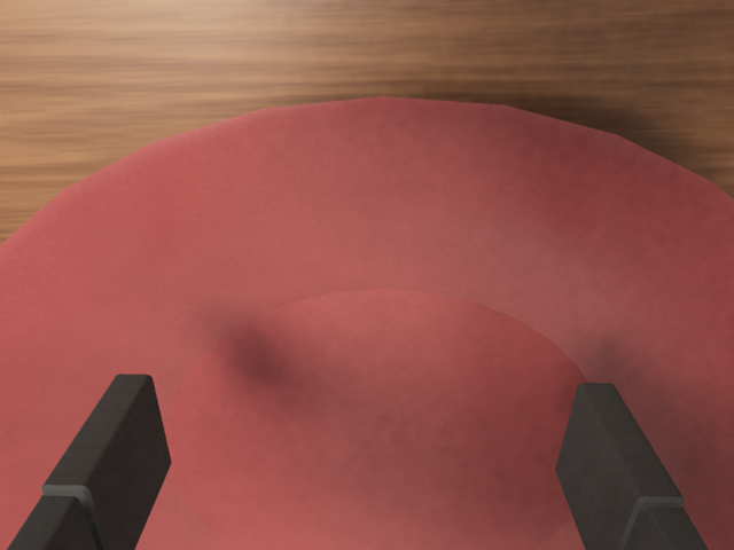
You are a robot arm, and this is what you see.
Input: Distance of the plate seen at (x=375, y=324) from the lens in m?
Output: 0.123 m
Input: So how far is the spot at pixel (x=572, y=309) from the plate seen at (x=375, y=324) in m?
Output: 0.044 m
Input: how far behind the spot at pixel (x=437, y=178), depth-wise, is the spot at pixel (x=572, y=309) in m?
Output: 0.024 m
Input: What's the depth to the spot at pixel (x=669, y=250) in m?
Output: 0.096 m
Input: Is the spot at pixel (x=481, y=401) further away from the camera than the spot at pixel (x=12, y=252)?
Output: yes
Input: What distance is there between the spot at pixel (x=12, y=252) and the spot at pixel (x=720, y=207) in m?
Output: 0.122 m
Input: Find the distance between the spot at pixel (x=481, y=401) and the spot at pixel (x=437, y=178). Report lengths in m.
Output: 0.068 m
